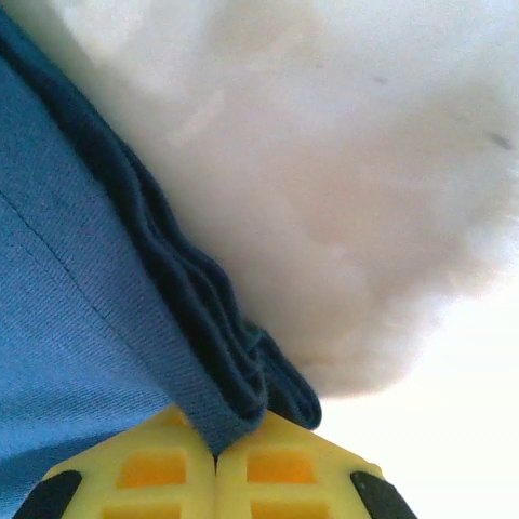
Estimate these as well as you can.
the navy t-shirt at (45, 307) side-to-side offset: Left: 33 mm.
